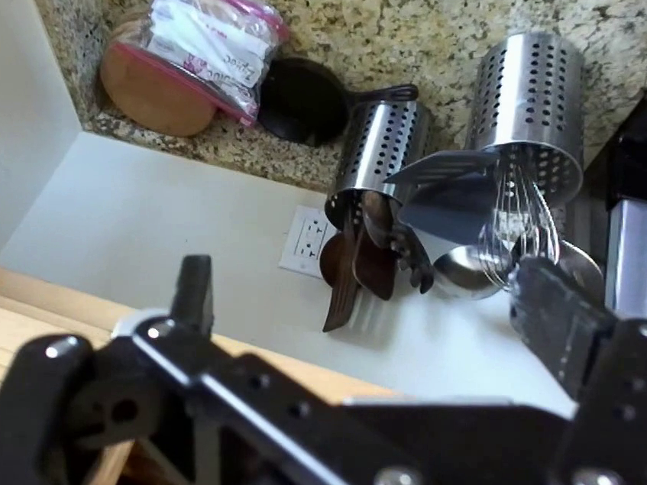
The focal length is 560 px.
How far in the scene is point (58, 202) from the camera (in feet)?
2.685

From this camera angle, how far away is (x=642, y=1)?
0.626 metres

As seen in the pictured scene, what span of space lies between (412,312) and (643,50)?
1.329ft

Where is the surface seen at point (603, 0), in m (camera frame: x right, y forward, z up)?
(0.297, 0.633, 0.260)

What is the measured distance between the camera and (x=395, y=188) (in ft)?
2.330

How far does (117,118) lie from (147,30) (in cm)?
22.5

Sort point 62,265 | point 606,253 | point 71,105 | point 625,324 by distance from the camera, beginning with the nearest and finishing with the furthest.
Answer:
point 625,324 → point 606,253 → point 62,265 → point 71,105

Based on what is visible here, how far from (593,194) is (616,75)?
0.157 meters

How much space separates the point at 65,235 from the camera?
2.598ft

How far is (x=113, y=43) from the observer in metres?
0.713

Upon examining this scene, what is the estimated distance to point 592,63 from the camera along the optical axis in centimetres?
69.9

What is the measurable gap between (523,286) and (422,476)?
10.2 centimetres

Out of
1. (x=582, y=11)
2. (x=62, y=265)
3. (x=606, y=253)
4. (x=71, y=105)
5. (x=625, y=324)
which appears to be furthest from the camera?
(x=71, y=105)

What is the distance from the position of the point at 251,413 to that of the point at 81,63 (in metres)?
0.842

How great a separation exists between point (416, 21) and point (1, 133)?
1.807 feet

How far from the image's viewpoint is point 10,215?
763 millimetres

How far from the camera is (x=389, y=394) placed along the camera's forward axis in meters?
0.397

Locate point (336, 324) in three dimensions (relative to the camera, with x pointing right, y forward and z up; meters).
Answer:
(0.015, 0.700, -0.101)

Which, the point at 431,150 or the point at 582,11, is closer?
the point at 582,11

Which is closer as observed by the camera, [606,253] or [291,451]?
[291,451]

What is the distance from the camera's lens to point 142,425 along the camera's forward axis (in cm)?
11.3

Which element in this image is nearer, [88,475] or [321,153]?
[88,475]

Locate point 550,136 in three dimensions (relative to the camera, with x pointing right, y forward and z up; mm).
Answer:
(224, 586, 106)
